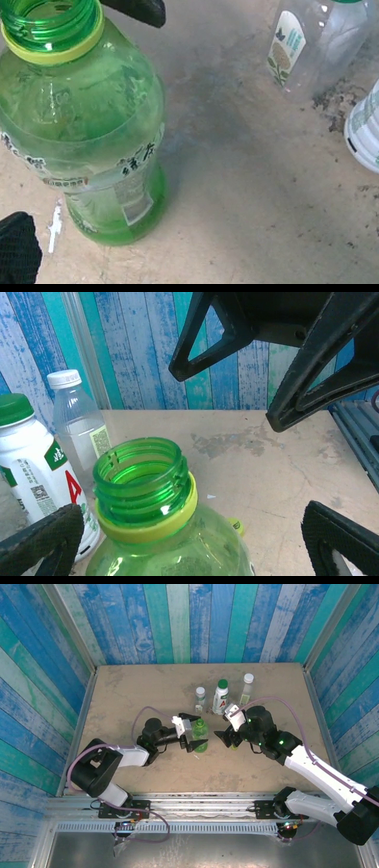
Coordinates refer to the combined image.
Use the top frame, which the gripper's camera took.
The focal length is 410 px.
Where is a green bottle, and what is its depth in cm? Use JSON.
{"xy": [81, 127], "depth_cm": 14.6}
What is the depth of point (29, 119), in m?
0.142
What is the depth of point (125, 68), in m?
0.155
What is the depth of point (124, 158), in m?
0.165
